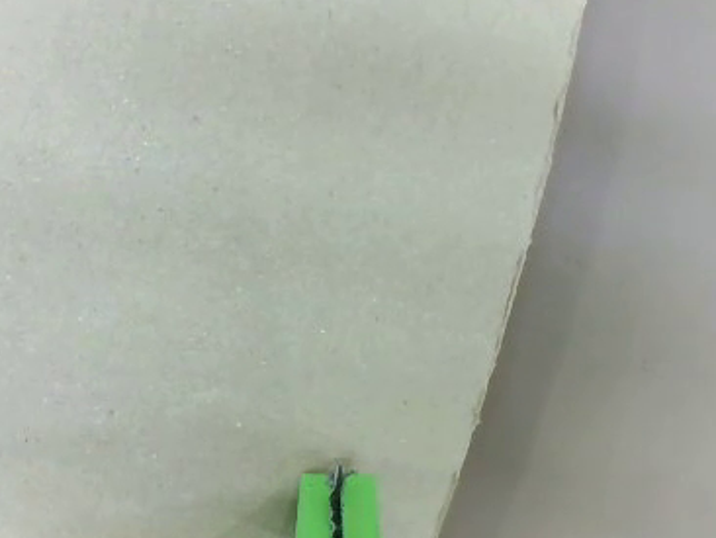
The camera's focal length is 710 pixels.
Q: Which is nearer in depth, point (272,462) or point (617,403)? Answer in a sentence.
A: Of point (272,462) and point (617,403), nearest the camera position is point (272,462).
Q: what is distance of point (431,321) to the camera
Answer in a sentence.
A: Looking through the camera, point (431,321) is about 13.7 cm away.
Q: Can you tell how far point (239,257) is from the camera? Answer in a sentence.
A: Along the camera's viewing axis, point (239,257) is 12.5 cm out.
Q: From the camera, how far is point (116,425)? Answer in a sentence.
A: From the lens, point (116,425) is about 12.5 cm away.
Q: What depth does the camera see point (707,525) at? Answer in a sentence.
A: Measured from the camera, point (707,525) is 20.4 cm away.
